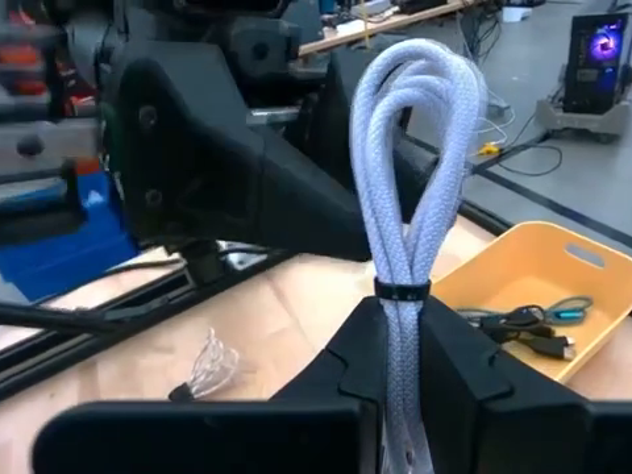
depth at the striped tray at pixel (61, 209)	can't see any striped tray
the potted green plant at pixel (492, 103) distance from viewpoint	no potted green plant in this image
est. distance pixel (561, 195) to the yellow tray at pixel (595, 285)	185.8 cm
